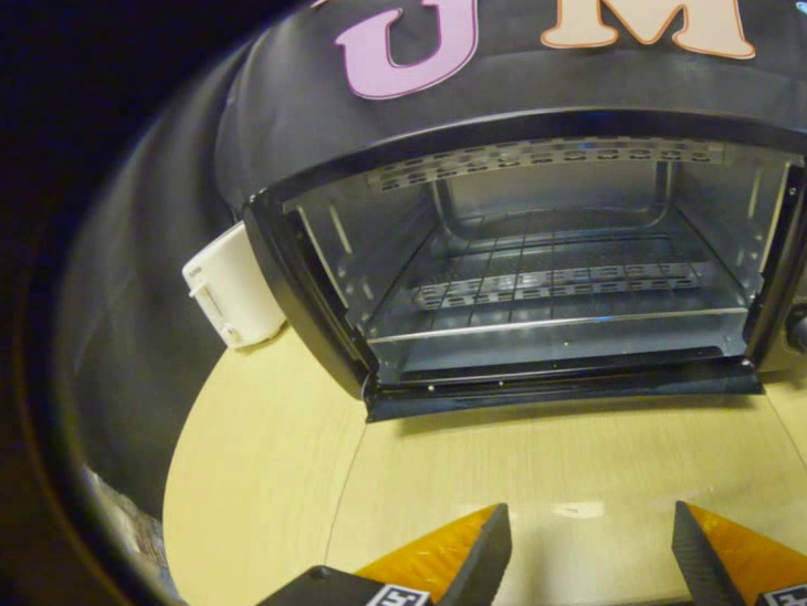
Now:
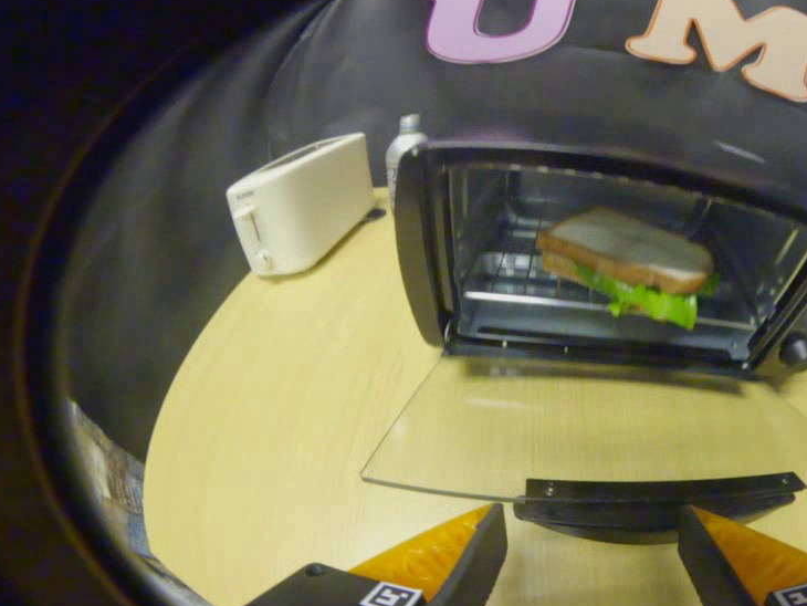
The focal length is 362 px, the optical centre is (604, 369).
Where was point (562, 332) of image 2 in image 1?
[505, 361]
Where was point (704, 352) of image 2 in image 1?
[688, 354]
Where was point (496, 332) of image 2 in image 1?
[423, 375]
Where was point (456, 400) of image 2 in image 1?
[395, 460]
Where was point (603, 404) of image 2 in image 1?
[564, 443]
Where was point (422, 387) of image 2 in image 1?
[364, 448]
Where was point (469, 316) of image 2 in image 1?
[396, 363]
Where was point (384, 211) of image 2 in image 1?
hidden
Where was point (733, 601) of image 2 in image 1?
on the gripper
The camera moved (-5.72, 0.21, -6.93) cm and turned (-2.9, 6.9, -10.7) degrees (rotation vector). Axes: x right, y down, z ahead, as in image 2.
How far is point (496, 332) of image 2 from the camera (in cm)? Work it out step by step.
Match in image 1: (423, 375)
Lens distortion: too large to triangulate
Depth ≈ 26.8 cm
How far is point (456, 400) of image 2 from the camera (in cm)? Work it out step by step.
Match in image 1: (395, 460)
Lens distortion: too large to triangulate
Depth ≈ 25.4 cm
